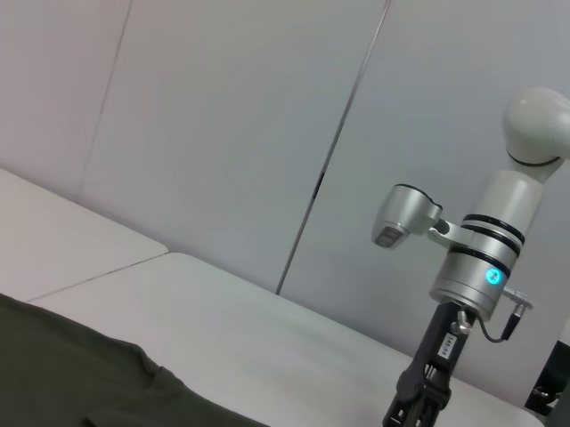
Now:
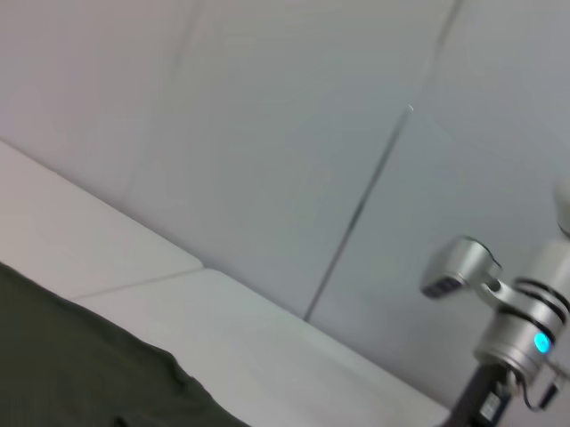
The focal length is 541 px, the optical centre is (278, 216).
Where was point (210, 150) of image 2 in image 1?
[161, 131]
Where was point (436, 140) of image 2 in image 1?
[389, 99]
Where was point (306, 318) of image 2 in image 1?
[277, 292]
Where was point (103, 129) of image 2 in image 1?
[47, 119]
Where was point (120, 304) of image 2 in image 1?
[81, 300]
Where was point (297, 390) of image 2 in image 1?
[272, 365]
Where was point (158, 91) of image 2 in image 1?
[99, 73]
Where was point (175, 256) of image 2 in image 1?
[136, 244]
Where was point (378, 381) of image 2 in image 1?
[353, 345]
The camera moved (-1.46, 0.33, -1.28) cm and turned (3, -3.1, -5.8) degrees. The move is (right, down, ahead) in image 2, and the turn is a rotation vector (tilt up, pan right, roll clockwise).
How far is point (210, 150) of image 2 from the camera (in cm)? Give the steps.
Same point in image 1: (161, 131)
Lens distortion: small
With the camera's turn undone = (161, 131) rotated by (-3, 3.1, 5.8) degrees = (200, 151)
Parallax in x = 200 − 210 = -10 px
Pixels from centre = 200 − 278 = -78 px
Depth = (focal length × move right − pixels from centre × move ahead) ÷ parallax = (541 × (-1.46) − (-78) × (-1.28)) ÷ (-10) = (-789.86 − 99.84) ÷ (-10) = -889.7 ÷ (-10) = 89.0 cm
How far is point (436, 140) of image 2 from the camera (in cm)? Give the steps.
Same point in image 1: (389, 99)
Lens distortion: small
With the camera's turn undone = (389, 99) rotated by (-3, 3.1, 5.8) degrees = (429, 140)
Parallax in x = 429 − 436 = -7 px, too small to triangulate
Estimated depth ≈ 77.3 cm
